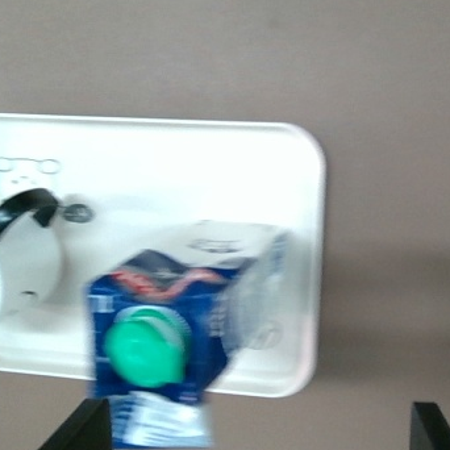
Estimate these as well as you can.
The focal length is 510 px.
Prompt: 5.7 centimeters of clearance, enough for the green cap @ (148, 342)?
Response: yes

